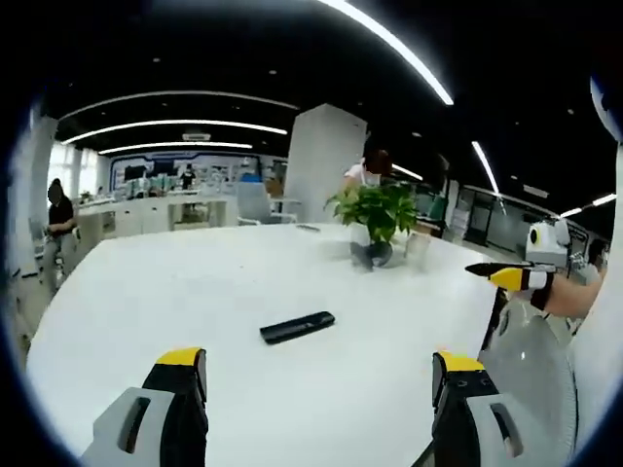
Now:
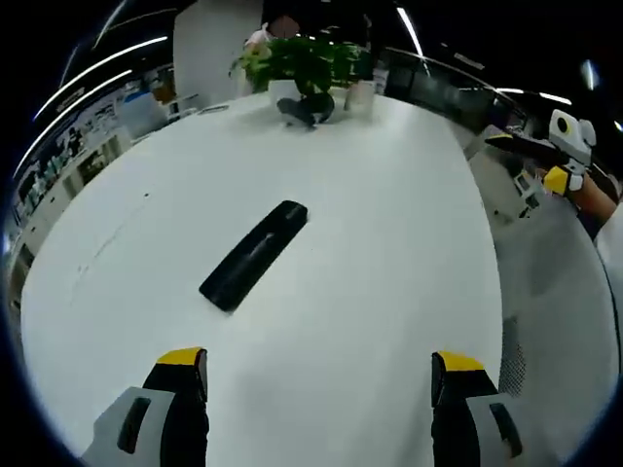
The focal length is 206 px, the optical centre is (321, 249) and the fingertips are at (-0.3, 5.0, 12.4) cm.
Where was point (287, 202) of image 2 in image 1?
[326, 312]
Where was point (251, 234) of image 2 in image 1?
[299, 319]
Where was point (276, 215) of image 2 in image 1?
[317, 316]
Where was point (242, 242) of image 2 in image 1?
[293, 320]
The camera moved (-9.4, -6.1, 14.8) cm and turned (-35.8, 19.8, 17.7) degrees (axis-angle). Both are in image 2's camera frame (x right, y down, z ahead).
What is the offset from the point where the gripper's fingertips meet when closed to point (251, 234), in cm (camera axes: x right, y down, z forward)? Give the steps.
In image 1: (299, 319)
Lens distortion: too large to triangulate
Depth by eye ≈ 22.4 cm
Right of the camera ≈ -7.9 cm
Down from the camera ≈ -1.7 cm
From the fingertips = (right, down, depth) − fingertips = (-7.9, -1.7, 22.4) − (-0.3, 5.0, 12.4) = (-7.6, -6.7, 10.0) cm
Would closing now pinch that exact spot? no
